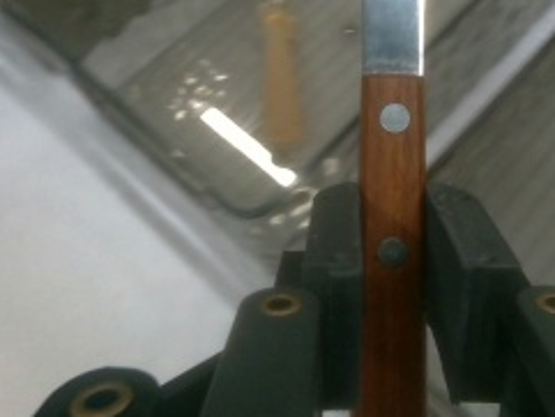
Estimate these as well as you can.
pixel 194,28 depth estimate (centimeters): 29.5
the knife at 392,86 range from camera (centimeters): 8.9
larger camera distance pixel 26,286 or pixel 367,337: pixel 26,286
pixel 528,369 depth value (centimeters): 5.9
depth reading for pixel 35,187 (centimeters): 27.0
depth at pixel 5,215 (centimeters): 26.6
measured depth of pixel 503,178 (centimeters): 22.5
